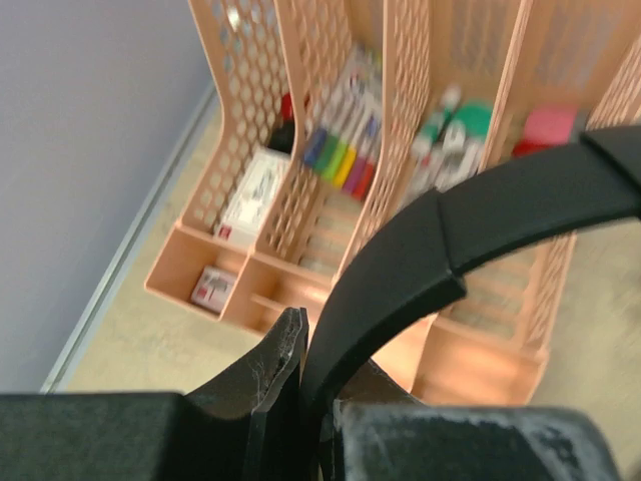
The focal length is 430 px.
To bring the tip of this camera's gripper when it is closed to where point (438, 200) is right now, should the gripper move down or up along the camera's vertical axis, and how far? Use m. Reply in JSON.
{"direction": "up", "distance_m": 0.033}

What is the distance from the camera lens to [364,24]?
0.414 metres

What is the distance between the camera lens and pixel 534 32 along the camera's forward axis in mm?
350

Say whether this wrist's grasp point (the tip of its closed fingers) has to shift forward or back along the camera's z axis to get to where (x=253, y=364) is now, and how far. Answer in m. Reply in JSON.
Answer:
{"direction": "back", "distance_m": 0.057}

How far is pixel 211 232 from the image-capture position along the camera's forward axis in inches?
17.73

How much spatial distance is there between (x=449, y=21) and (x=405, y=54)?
0.082 meters

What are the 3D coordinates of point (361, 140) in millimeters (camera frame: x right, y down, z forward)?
(41, -99, 427)

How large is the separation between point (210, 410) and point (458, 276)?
0.040 m

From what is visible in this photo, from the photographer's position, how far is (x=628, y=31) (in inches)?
12.48

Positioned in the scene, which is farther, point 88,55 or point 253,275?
point 88,55

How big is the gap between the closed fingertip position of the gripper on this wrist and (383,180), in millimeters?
264

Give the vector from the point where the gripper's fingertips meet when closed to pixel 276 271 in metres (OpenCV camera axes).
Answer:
(-0.038, 0.002, 0.250)

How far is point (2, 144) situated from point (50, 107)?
58mm

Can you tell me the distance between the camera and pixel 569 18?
0.329 meters

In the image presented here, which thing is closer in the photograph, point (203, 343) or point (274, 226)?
point (274, 226)

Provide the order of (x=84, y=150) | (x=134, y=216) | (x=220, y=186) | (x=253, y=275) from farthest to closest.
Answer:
(x=134, y=216) → (x=84, y=150) → (x=220, y=186) → (x=253, y=275)

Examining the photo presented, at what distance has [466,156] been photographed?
40.3 centimetres

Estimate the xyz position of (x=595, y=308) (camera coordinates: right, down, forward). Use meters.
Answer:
(0.247, 0.061, 0.373)

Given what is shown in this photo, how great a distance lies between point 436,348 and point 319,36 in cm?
29.6

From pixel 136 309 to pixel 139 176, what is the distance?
0.173m

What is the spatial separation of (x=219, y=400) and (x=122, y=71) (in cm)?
51.6

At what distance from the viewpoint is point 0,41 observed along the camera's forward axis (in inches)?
14.88

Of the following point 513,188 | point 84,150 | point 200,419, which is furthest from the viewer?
point 84,150

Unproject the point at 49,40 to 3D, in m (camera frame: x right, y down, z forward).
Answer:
(-0.254, -0.188, 0.413)

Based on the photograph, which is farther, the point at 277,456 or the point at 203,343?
the point at 203,343

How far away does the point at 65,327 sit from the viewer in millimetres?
527

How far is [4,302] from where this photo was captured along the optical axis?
452 mm
